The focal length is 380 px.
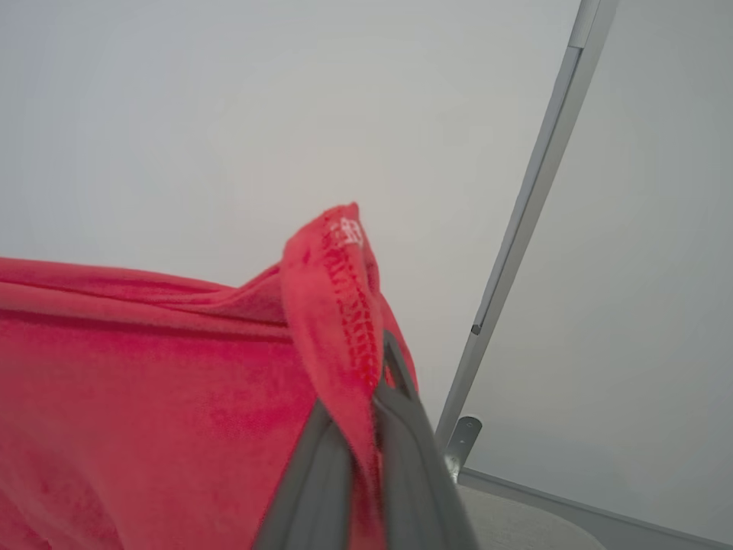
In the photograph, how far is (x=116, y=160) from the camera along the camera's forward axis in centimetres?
49.4

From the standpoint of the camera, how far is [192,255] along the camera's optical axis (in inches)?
21.86

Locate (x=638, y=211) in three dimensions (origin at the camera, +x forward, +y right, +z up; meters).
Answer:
(0.459, 0.335, 0.077)

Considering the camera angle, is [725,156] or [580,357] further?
[580,357]

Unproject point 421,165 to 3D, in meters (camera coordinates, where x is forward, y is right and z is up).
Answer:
(0.459, 0.066, 0.133)

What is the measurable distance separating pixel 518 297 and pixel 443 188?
19.6cm

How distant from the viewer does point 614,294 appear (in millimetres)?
516

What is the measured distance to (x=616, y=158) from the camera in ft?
1.434

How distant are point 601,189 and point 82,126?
0.660 meters

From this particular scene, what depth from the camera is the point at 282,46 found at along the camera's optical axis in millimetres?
415

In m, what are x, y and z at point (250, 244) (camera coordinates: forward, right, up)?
(0.534, -0.166, 0.043)

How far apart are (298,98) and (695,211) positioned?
50.0cm

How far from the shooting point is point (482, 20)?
383 millimetres

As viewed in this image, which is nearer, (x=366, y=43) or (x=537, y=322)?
(x=366, y=43)

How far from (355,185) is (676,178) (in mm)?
383

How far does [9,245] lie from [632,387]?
1.013 meters

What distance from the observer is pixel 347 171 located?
1.548 feet

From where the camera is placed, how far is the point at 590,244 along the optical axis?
48.6cm

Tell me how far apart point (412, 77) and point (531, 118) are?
0.463ft

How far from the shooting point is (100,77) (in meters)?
0.445
